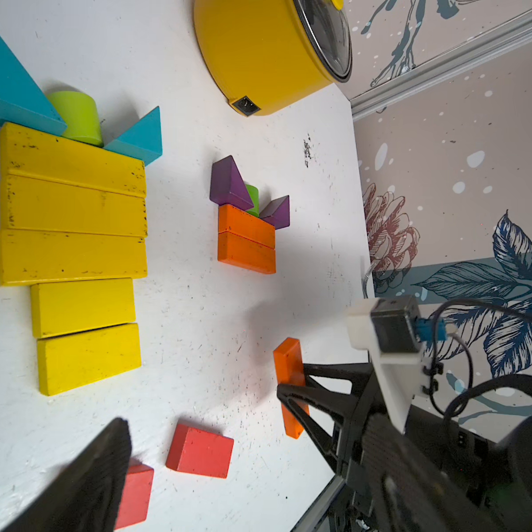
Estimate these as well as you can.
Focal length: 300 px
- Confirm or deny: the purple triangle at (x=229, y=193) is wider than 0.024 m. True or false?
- True.
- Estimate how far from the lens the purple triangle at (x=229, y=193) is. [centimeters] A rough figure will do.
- I'd say 30 cm.
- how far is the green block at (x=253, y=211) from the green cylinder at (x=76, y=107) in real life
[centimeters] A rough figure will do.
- Just about 20 cm.
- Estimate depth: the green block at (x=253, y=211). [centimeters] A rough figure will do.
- I'd say 35 cm.
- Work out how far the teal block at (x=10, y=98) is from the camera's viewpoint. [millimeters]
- Looks like 164 mm.
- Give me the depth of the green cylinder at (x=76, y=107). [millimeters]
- Approximately 204 mm.
